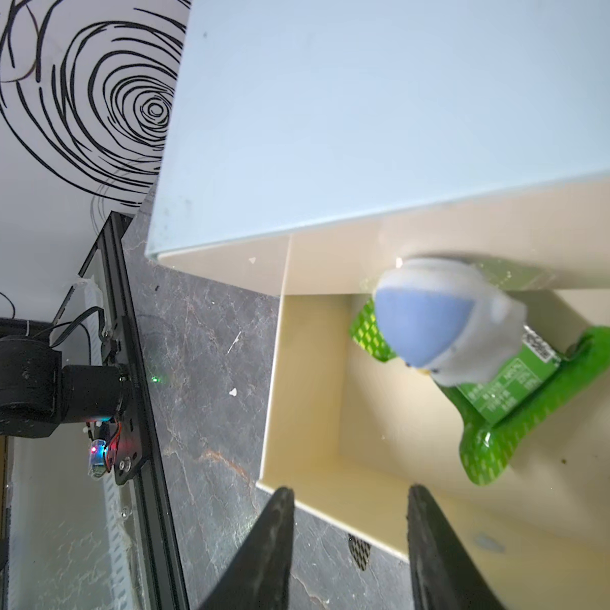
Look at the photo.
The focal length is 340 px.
With respect to the gripper, is the bluish knob at (439, 321) located on the left or on the right? Right
Looking at the gripper, is the green cookie at (530, 407) off to its left or its right? Right
How far is the bluish knob at (439, 321) displaced vertically from the end effector's aim, in the end effector frame? Up: 0.058 m
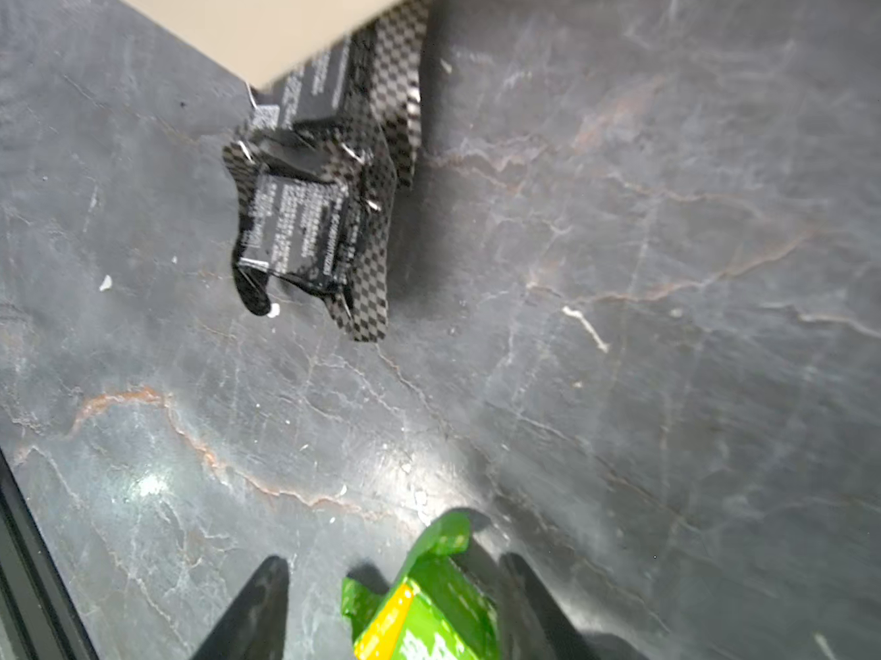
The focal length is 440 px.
How far is the green packet at (432, 635) displaced vertically from the end effector's aim, in the end effector frame? Down: 0.035 m
